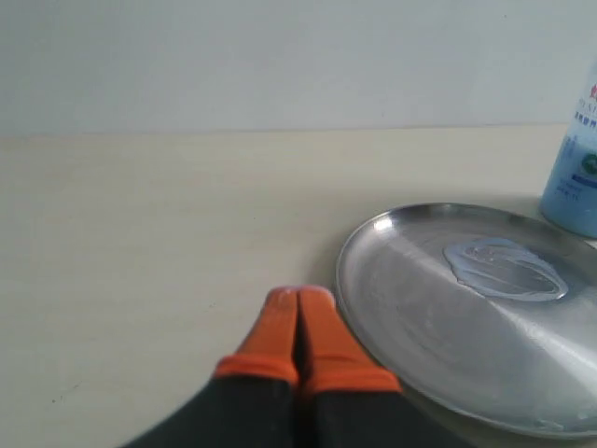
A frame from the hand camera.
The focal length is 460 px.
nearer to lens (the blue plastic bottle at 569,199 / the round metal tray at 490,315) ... round metal tray
